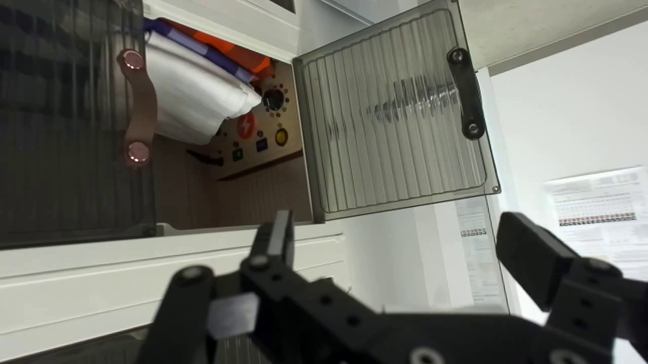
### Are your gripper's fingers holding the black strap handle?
No, they aren't.

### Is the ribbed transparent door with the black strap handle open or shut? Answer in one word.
Open

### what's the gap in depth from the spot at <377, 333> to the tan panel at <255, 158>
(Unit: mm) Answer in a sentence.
The tan panel at <255, 158> is 430 mm farther back.

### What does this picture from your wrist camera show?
A tilted view past black gripper fingers shows a white unit with ribbed see-through doors, one swung open, and a compartment holding white material and a tan panel with a red lightning-bolt disc, with printed papers on the white surface to the right.

